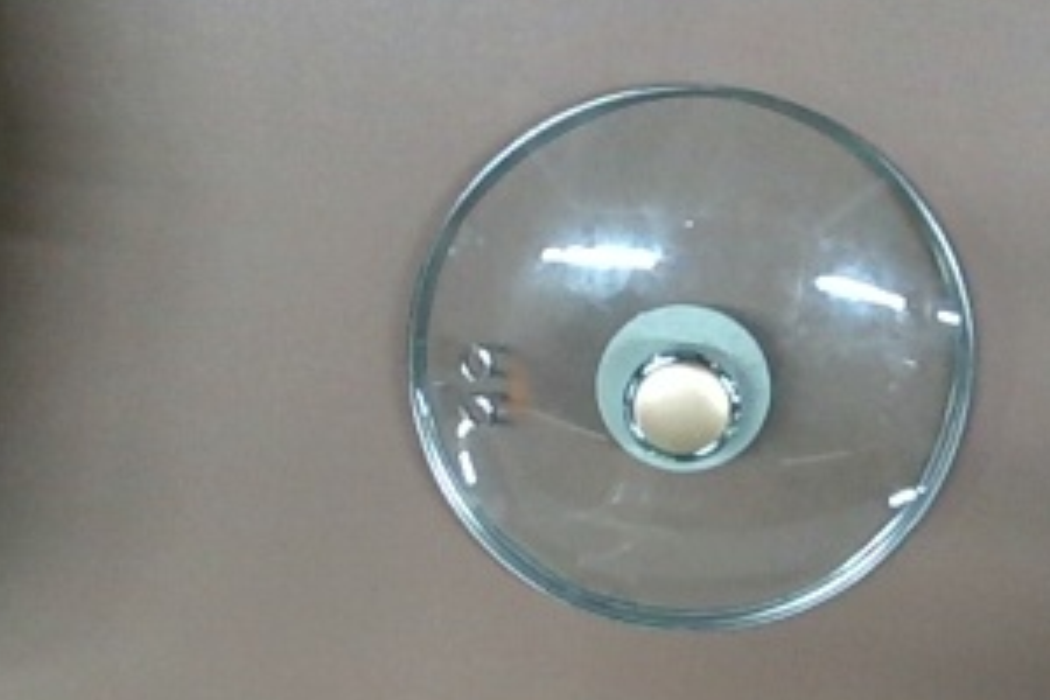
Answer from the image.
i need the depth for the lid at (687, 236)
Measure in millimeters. approximately 574mm
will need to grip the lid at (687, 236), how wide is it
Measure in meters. approximately 0.246m
